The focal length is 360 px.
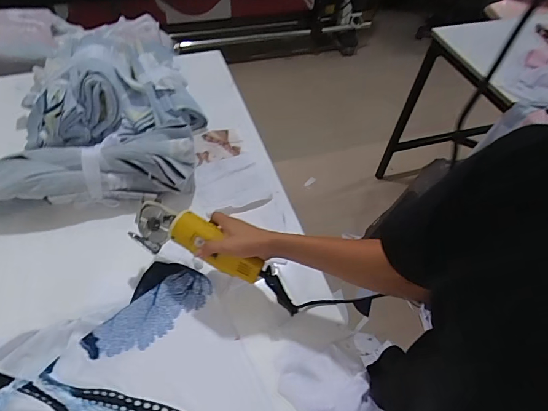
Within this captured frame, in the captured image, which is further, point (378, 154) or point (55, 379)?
point (378, 154)

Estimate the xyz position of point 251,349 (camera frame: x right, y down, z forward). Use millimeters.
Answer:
(-39, 247, 617)

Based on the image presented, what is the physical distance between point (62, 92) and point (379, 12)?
7.209 ft

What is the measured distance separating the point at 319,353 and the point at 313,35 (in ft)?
7.414

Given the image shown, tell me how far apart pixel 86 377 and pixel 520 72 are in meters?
1.467

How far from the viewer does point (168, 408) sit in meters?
0.554

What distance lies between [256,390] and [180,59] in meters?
0.907

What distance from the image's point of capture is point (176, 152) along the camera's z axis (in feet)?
2.385

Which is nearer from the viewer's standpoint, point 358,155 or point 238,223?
point 238,223

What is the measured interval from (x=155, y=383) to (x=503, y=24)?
1.671 meters

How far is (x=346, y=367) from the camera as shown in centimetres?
60.0

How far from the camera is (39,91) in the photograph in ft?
2.891

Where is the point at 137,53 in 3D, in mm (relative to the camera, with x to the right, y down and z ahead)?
(-391, -435, 1024)

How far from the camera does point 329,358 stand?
610 millimetres

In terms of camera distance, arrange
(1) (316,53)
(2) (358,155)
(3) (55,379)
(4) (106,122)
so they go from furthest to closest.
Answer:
(1) (316,53)
(2) (358,155)
(4) (106,122)
(3) (55,379)

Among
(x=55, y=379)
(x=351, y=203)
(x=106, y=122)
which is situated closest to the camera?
(x=55, y=379)

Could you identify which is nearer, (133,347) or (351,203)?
(133,347)

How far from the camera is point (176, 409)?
554 mm

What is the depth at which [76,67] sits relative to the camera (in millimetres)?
846

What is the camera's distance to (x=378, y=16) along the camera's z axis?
7.832 feet

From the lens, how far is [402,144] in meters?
1.787

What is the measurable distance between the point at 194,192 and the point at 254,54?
178.7 centimetres

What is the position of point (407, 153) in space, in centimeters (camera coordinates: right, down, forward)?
(68.7, -26.7, 184.1)
